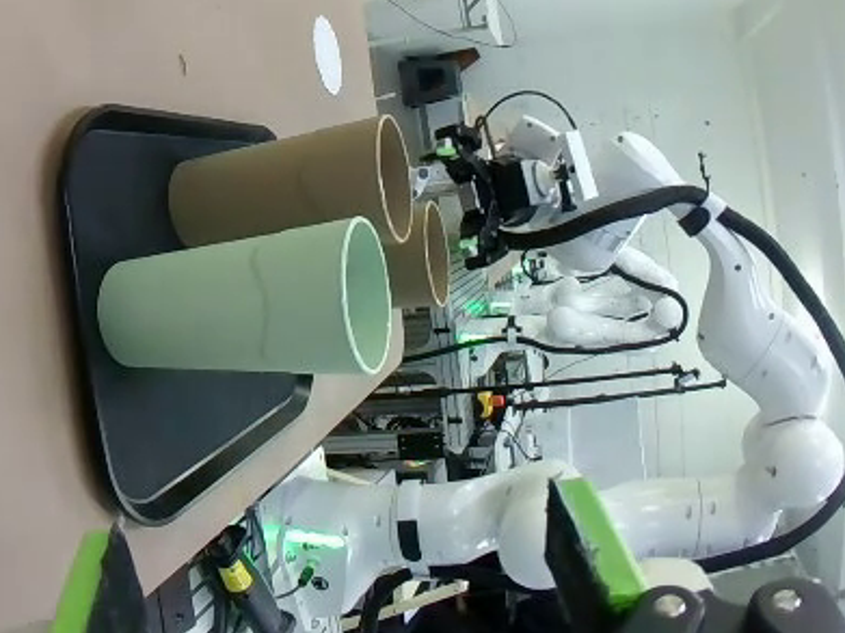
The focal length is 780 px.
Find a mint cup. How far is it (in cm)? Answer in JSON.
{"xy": [292, 301], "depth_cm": 38.5}
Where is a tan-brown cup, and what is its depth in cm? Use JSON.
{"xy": [331, 173], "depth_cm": 48.2}
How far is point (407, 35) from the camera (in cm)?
455.3
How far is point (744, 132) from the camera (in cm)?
453.9
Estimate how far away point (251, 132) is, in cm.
68.0
